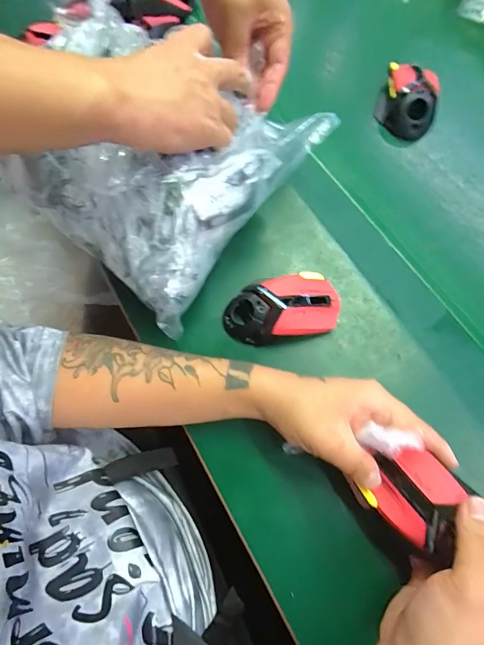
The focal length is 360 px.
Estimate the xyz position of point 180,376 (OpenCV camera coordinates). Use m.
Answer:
(-0.055, 0.048, 0.322)

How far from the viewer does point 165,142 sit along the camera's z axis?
29.2 cm

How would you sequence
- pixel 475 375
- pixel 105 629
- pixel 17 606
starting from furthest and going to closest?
pixel 475 375 > pixel 105 629 > pixel 17 606

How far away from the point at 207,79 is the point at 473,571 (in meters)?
0.409

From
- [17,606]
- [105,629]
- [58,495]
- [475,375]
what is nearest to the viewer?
[17,606]

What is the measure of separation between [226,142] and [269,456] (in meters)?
0.299

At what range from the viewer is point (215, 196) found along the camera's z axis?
1.101ft

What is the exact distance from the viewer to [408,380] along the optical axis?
36.3 centimetres

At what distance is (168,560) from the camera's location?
0.346m

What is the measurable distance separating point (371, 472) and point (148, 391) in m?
0.199

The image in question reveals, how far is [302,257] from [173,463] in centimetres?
28.6

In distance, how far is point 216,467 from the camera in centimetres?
34.9

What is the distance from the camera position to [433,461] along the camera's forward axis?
28.7 cm

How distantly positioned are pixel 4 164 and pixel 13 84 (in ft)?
0.648

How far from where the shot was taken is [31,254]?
57.2cm

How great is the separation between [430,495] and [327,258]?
25.0 centimetres

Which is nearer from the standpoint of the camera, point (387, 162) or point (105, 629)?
point (105, 629)

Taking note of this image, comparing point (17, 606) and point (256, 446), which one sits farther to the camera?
point (256, 446)

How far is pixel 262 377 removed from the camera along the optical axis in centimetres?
31.6

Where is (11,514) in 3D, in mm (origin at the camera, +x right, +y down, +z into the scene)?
(-158, 131, 247)

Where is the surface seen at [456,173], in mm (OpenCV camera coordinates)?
(262, -182, 443)

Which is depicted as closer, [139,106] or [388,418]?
[139,106]

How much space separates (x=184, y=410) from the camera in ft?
1.093
